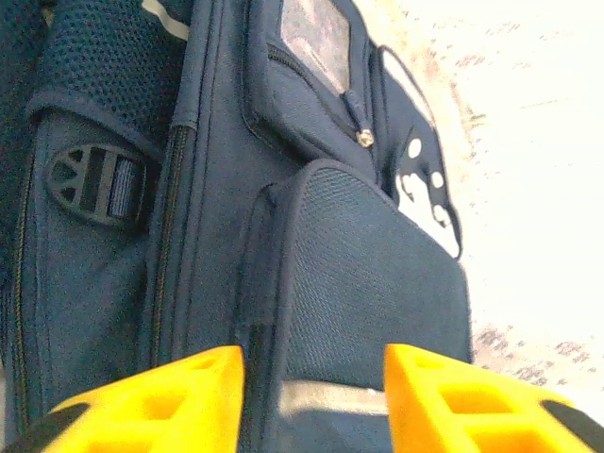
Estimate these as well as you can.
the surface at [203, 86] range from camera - 15.3 cm
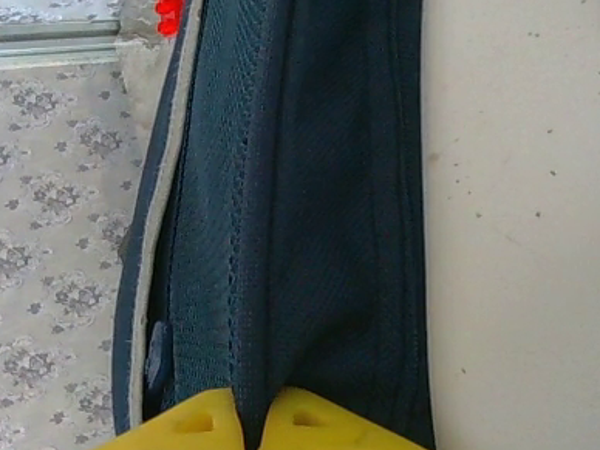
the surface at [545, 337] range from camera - 8.4 cm
